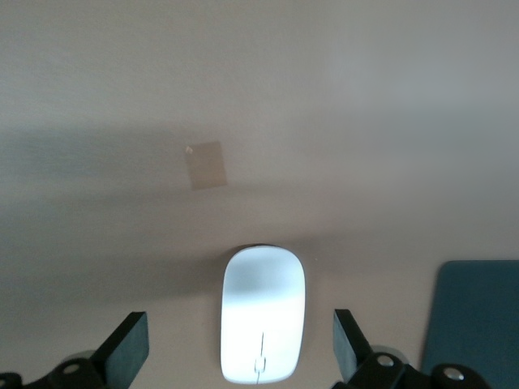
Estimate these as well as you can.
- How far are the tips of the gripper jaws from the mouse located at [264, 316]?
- about 0.063 metres
